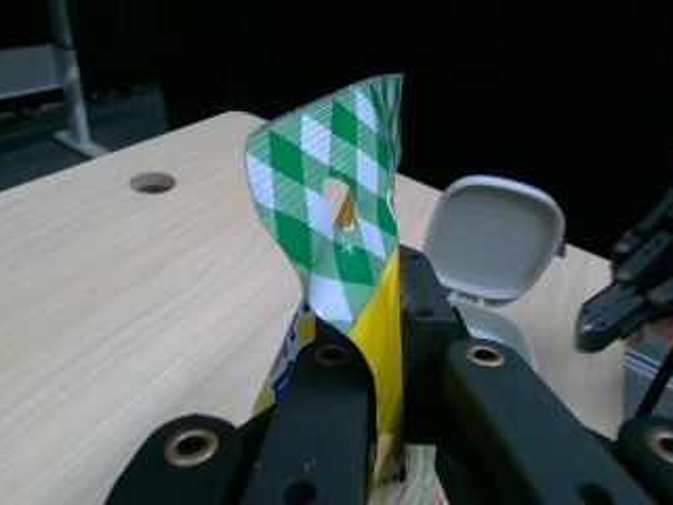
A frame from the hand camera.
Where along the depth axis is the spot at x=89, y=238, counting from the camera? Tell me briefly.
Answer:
About 0.429 metres from the camera.
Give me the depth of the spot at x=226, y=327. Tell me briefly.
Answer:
Estimated at 0.373 metres.
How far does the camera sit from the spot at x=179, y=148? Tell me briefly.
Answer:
Its depth is about 0.598 metres.
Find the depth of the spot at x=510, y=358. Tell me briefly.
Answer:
I'd estimate 0.071 metres.
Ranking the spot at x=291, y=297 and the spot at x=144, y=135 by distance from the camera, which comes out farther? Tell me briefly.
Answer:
The spot at x=144, y=135, it's more distant.
